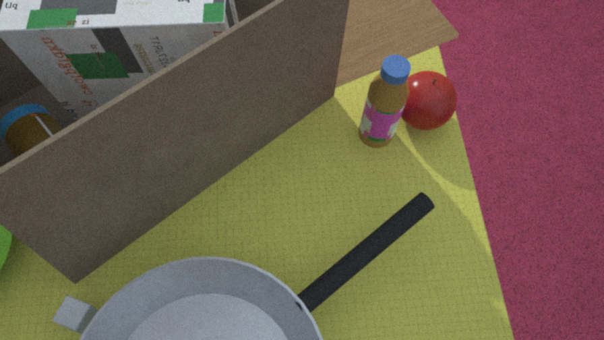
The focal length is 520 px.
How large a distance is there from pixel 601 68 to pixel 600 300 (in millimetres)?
791

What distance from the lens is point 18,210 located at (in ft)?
1.319

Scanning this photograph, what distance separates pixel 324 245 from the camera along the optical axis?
580 millimetres

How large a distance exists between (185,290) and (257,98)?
0.214 meters

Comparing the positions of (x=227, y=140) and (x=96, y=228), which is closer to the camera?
(x=96, y=228)

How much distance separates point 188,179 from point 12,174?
208 mm

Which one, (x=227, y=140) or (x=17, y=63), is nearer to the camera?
(x=227, y=140)

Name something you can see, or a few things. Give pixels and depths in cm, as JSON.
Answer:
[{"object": "bottle", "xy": [385, 102], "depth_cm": 56.1}, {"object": "cube", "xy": [75, 314], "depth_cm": 50.6}]

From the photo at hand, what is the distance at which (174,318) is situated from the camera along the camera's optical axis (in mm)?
531

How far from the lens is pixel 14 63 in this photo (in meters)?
0.613

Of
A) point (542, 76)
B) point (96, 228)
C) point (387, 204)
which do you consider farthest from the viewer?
point (542, 76)

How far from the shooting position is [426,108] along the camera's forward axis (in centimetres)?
60.5

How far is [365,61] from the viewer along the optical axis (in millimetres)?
707

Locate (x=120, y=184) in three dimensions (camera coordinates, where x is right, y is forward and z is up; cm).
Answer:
(-16.7, 47.5, -1.3)

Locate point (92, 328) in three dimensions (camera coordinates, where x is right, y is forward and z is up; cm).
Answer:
(-19.7, 48.6, -14.9)

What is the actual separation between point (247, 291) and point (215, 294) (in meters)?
0.036

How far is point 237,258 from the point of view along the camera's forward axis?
0.569 m

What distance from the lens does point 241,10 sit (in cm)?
72.6
